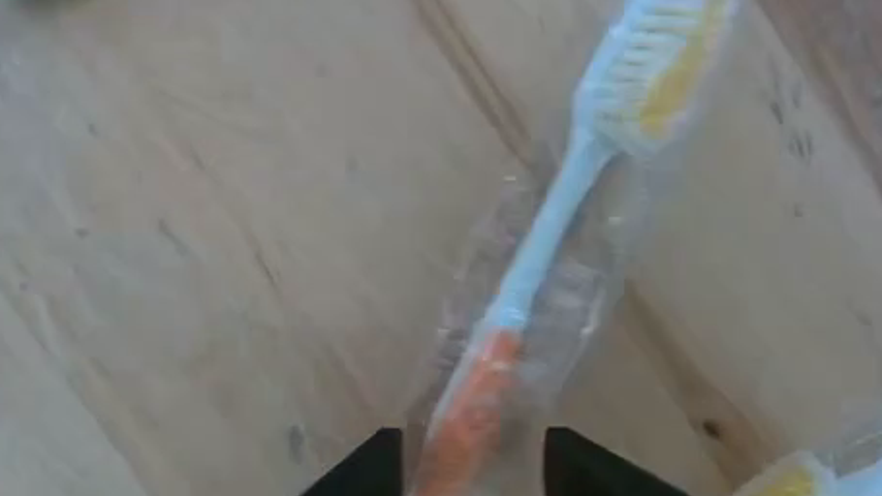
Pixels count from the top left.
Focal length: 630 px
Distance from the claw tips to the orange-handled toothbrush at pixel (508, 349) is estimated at 1.9 cm.
